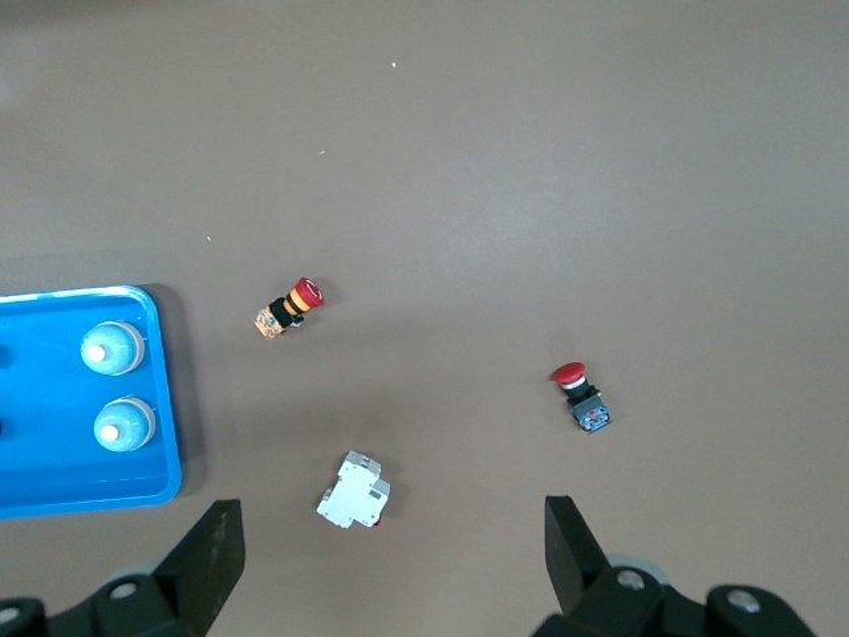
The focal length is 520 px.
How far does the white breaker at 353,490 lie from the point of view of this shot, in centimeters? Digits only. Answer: 59.8
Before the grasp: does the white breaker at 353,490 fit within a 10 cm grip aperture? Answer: yes
